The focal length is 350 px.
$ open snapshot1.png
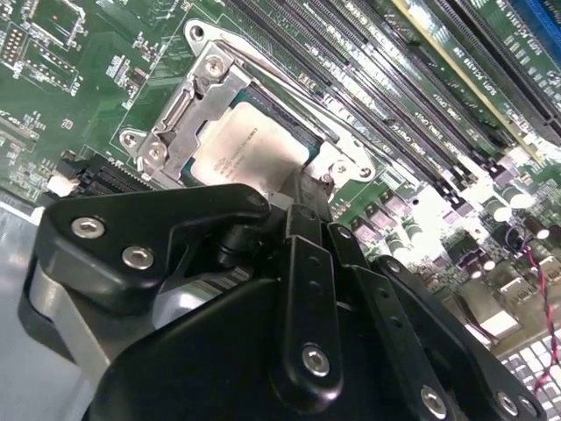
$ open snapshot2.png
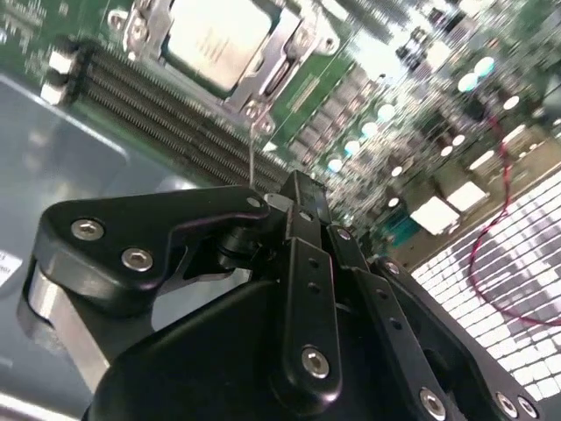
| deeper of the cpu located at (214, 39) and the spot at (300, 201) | the cpu located at (214, 39) |
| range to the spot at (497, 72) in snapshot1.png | 139 mm |
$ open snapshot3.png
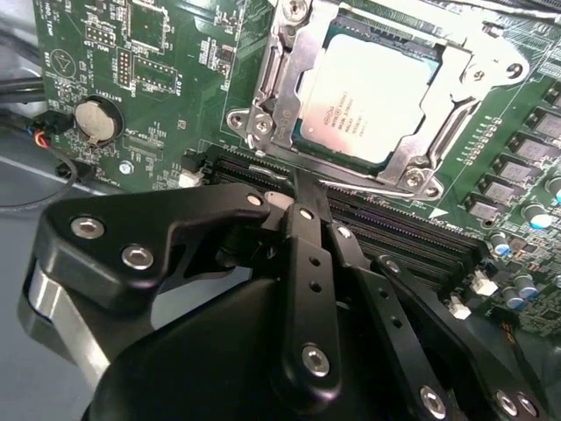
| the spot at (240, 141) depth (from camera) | 164 mm |
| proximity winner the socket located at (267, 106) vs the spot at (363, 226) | the socket located at (267, 106) |
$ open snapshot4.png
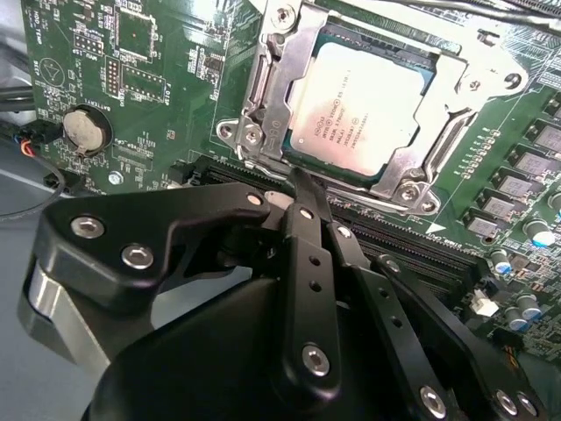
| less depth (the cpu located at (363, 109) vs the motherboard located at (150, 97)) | the cpu |
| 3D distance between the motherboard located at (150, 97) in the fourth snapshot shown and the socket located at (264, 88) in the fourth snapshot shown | 55 mm |
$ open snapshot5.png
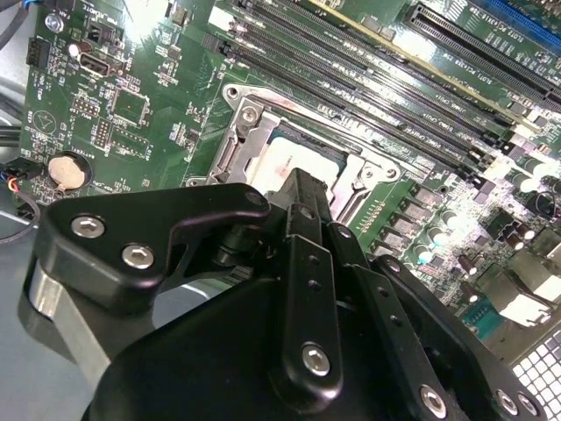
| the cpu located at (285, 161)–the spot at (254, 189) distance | 66 mm |
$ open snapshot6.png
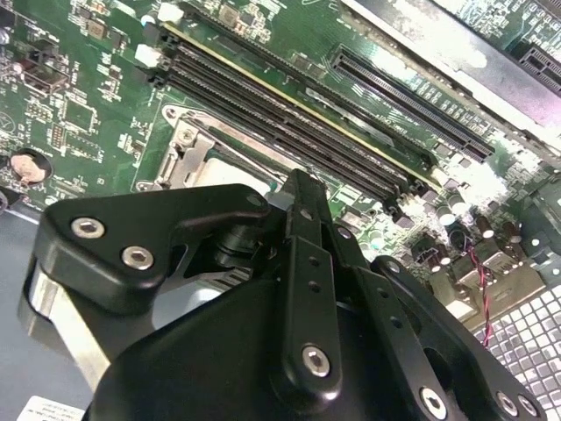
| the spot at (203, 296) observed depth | 264 mm |
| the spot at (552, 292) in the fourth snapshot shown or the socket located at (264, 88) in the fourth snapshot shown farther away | the spot at (552, 292) in the fourth snapshot shown |
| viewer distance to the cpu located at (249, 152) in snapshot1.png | 154 mm |
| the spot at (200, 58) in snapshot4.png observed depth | 140 mm |
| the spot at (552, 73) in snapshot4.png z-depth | 117 mm |
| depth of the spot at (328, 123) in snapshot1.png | 154 mm |
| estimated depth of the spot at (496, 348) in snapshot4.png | 185 mm |
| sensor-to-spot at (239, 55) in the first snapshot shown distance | 137 mm |
